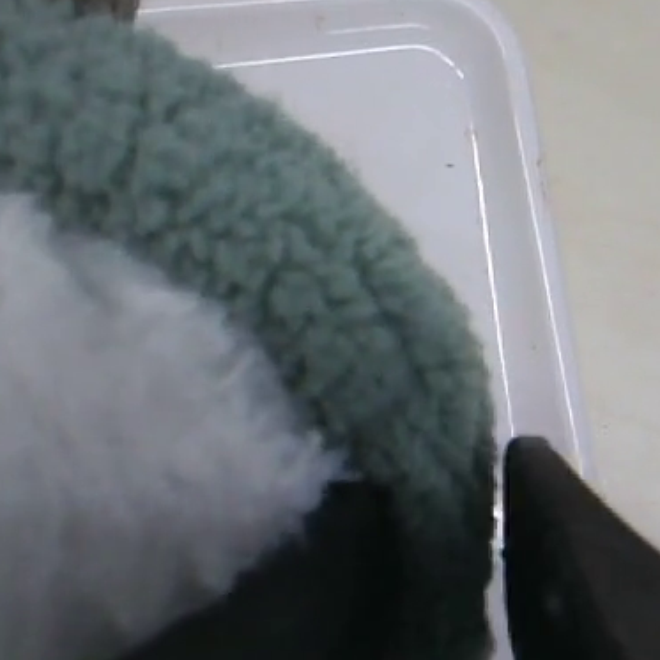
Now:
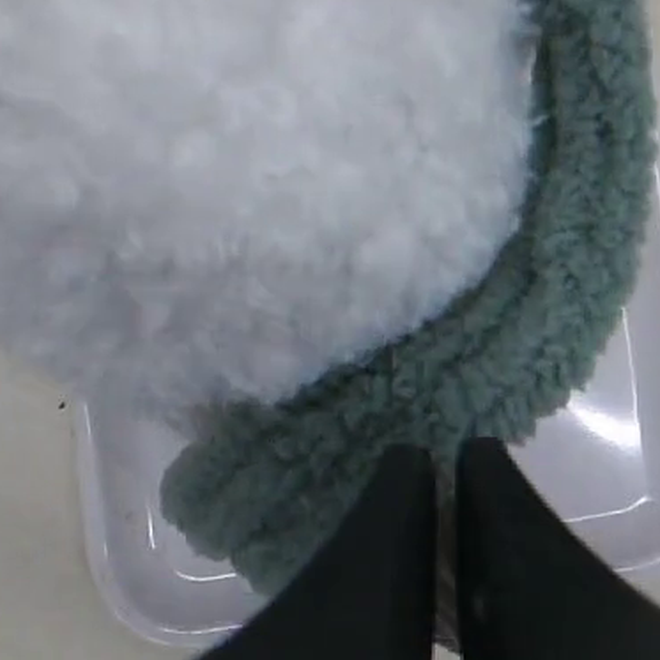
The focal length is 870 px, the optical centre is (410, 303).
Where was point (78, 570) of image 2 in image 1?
out of view
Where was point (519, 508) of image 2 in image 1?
on the gripper
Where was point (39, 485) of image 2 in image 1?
out of view
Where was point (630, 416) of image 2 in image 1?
out of view
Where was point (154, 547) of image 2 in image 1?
out of view
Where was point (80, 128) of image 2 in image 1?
out of view
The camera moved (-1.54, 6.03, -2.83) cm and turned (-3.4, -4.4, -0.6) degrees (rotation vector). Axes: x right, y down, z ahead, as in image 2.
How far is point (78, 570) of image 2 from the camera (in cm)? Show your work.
In image 1: out of view, so can't triangulate
Depth by eye: about 27.6 cm
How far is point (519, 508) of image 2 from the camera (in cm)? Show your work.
In image 1: it moves with the camera, so can't triangulate
Depth by eye: about 9.5 cm
